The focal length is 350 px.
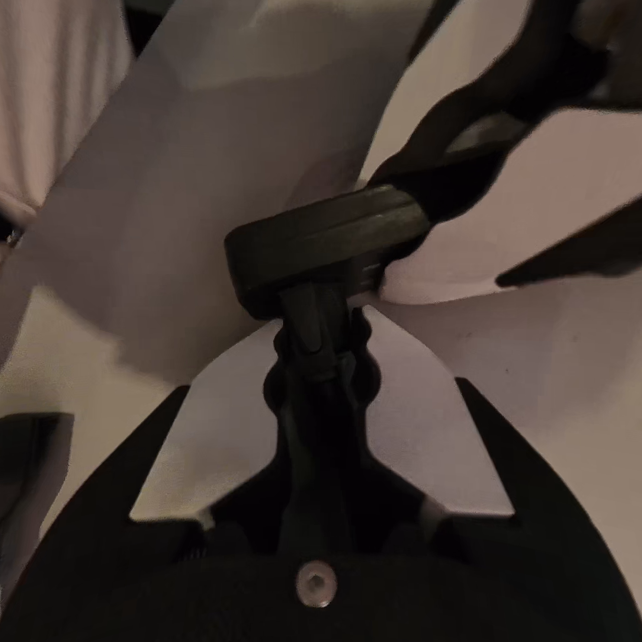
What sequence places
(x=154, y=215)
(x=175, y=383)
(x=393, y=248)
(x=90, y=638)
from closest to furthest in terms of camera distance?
1. (x=90, y=638)
2. (x=393, y=248)
3. (x=175, y=383)
4. (x=154, y=215)

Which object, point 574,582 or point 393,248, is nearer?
point 574,582

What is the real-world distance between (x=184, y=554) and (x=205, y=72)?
0.22 m

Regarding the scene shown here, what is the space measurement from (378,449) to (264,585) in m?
0.04

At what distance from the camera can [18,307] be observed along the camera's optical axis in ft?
0.53

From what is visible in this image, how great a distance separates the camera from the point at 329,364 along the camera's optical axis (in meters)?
0.12

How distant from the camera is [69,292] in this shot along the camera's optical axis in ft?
0.53

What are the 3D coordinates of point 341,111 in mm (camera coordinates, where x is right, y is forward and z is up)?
(10, 180, 103)

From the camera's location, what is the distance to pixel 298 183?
171mm

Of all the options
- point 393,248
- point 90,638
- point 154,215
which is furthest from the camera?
point 154,215

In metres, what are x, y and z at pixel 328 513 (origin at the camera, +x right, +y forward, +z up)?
(0.003, 0.129, -0.074)

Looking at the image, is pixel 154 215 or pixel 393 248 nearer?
pixel 393 248

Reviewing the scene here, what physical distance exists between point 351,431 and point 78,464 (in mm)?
113

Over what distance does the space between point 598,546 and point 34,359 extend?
19.9cm

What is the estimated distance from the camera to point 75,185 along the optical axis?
0.583 ft

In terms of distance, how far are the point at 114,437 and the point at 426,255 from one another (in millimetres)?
141

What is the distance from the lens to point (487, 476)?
0.07m

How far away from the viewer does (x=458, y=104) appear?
105 mm

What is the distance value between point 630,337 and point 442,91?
121 millimetres

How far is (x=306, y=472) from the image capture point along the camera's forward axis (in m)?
0.13

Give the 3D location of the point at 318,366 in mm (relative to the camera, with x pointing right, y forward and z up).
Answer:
(-1, 120, -16)

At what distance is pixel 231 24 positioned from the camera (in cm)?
20.1

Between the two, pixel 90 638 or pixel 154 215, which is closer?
pixel 90 638
